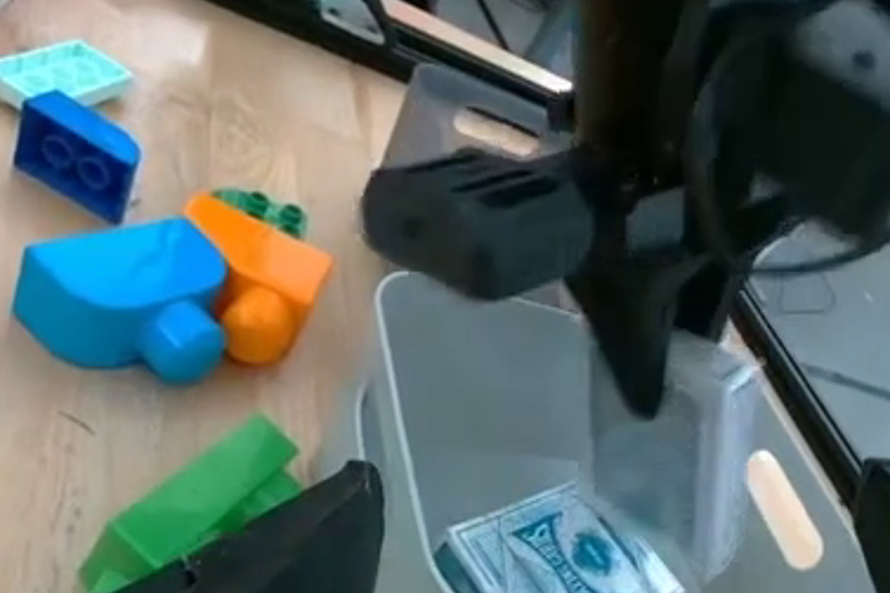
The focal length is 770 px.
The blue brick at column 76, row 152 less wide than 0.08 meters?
Yes
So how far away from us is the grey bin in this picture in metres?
0.322 meters
